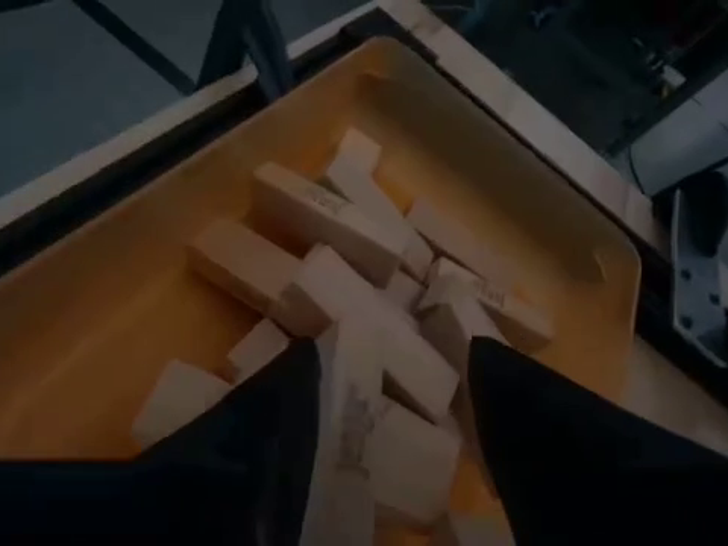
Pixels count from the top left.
Aligning the TCP with the tan wooden block at (244,264) requires a shift to the left.
The distance from the camera to the tan wooden block at (244,264) is 20.2 centimetres.
